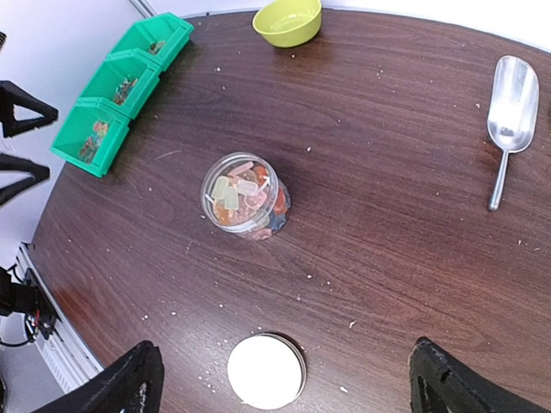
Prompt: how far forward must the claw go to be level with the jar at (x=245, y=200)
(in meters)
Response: 0.21 metres

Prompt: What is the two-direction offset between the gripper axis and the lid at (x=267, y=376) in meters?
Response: 0.01 metres to the left, 0.18 metres down

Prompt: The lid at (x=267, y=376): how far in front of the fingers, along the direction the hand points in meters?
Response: 0.11 metres

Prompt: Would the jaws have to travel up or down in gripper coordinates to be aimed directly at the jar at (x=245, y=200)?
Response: down

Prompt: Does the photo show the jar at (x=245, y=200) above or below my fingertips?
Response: above

